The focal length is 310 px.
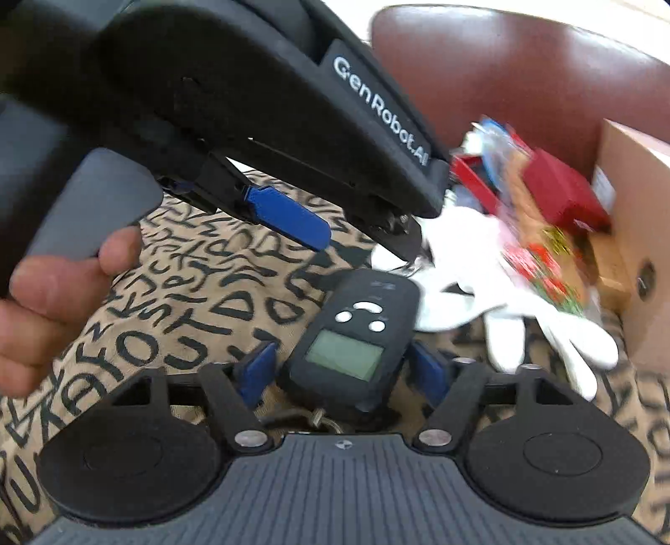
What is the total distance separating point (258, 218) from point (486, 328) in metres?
0.138

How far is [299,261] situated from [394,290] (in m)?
0.116

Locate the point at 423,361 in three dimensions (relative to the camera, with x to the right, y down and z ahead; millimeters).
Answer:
(31, 31, 104)

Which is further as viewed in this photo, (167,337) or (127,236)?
(167,337)

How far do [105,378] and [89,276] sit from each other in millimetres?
125

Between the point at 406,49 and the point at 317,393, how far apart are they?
1.481 feet

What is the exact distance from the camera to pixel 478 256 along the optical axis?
198mm

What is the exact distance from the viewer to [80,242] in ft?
0.207

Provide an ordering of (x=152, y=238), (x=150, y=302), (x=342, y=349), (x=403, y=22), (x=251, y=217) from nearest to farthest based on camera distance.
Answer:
(x=342, y=349)
(x=251, y=217)
(x=150, y=302)
(x=152, y=238)
(x=403, y=22)

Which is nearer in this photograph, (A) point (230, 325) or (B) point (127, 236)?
(B) point (127, 236)

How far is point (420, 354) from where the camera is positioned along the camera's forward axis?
0.107m

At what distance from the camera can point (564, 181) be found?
204 mm

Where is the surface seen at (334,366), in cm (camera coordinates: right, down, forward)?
(0.0, 3.5, 11.4)

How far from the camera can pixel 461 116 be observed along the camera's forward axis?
1.200ft

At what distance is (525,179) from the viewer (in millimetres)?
247

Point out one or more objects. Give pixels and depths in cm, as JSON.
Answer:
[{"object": "black handheld digital scale", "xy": [351, 343], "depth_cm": 12.1}]

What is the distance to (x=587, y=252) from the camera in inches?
8.07

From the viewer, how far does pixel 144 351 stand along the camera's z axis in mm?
166
